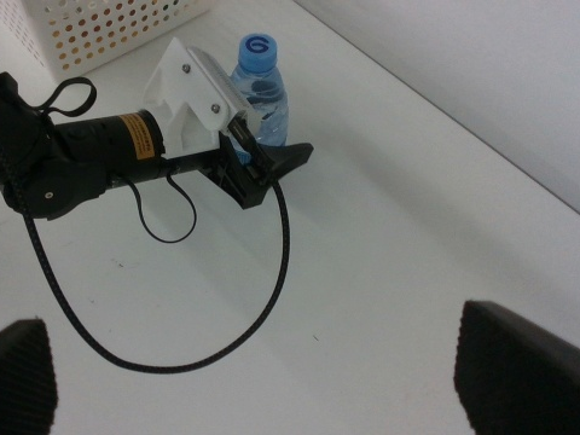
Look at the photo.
- Aligning with the bottle located at (262, 83). Lateral correction? Vertical correction? A rough figure will do. Answer in a sentence.
- To center the bottle located at (262, 83) on the tool axis, the gripper moves 0.02 m to the right and 0.02 m up.
- After going 0.73 m forward, am I still short of the bottle located at (262, 83)?
- no
